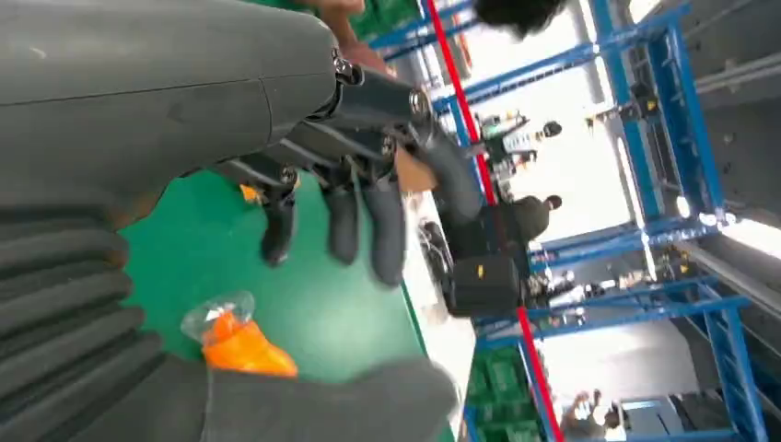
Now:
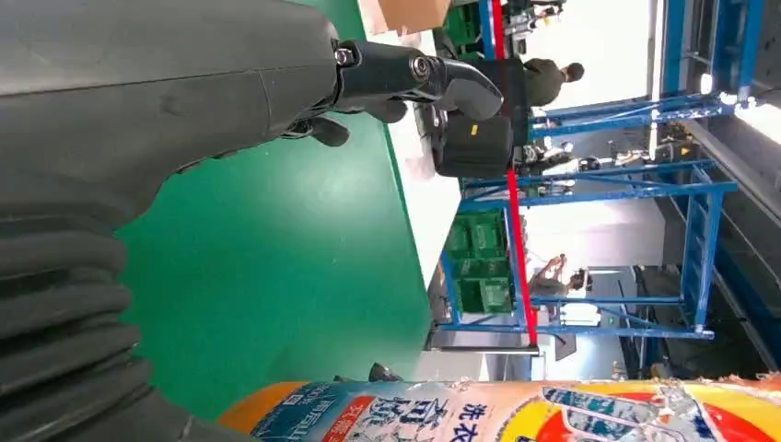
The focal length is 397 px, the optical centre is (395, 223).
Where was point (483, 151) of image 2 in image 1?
[492, 290]
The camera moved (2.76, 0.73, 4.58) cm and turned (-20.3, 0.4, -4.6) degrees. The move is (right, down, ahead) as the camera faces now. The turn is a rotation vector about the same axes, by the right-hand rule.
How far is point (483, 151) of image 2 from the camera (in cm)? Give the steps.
In image 1: (492, 290)
Lens distortion: small
Corrected for the turn = (492, 290) rotated by (20.3, -0.4, 4.6) degrees = (489, 156)
Parallax in x = 489 - 483 = 6 px, too small to triangulate
Depth ~ 106.2 cm
